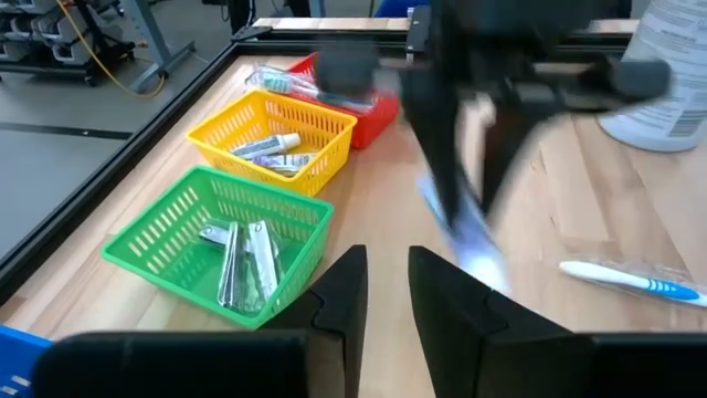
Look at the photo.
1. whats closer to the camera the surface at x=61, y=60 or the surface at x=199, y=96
The surface at x=199, y=96.
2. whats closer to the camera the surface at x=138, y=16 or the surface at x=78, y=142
The surface at x=78, y=142.
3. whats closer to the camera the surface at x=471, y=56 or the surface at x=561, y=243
The surface at x=471, y=56.
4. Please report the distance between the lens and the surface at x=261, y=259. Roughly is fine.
305mm.
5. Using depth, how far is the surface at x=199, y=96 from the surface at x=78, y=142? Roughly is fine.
1998mm.
